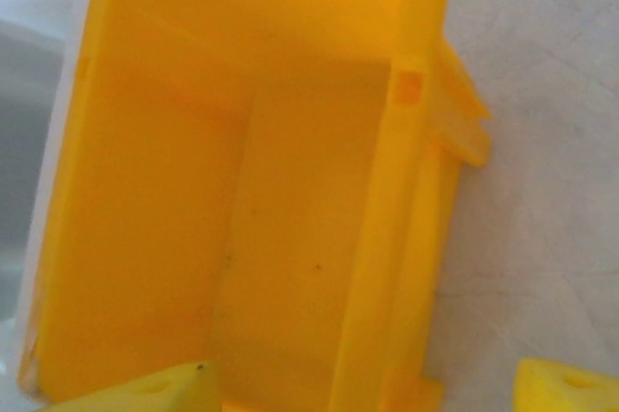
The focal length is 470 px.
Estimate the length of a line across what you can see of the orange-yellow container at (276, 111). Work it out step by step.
Actual span ~ 13.1 cm
Edge pixels: (59, 160), (445, 234)
Span in the image = sqrt((445 - 59)**2 + (234 - 160)**2) = 393 px
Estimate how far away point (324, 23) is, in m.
0.142
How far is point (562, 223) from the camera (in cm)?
15.6
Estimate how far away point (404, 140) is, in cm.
10.4
